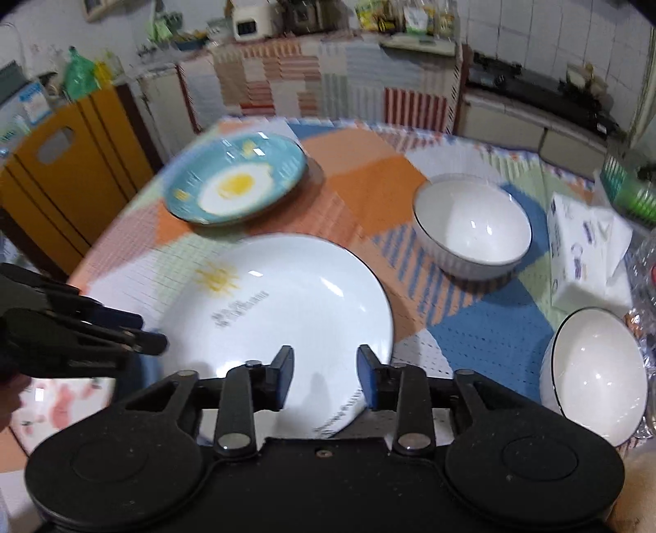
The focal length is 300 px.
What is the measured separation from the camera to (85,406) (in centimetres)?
23.5

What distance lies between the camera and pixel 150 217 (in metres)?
0.403

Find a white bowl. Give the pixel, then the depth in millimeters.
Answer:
[472, 225], 298 millimeters

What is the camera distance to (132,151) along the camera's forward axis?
54.3 centimetres

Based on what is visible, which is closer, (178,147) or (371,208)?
(371,208)

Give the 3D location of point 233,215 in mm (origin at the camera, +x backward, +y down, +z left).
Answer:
(-346, -84, 105)

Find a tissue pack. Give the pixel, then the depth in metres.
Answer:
(582, 254), 0.219 metres

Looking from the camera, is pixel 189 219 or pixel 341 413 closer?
pixel 341 413

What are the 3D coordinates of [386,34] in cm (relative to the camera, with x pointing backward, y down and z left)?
(-98.4, -110.5, -28.0)

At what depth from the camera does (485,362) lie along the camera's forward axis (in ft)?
0.772

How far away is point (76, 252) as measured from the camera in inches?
19.58

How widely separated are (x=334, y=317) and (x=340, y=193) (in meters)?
0.184

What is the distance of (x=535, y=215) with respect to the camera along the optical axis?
320 millimetres

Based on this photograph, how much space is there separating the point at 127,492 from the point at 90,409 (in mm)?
302

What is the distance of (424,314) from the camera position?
270mm

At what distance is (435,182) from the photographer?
0.285 m

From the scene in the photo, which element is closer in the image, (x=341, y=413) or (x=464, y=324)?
(x=341, y=413)

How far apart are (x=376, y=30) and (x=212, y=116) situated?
947 mm

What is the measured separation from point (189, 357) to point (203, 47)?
180.1cm
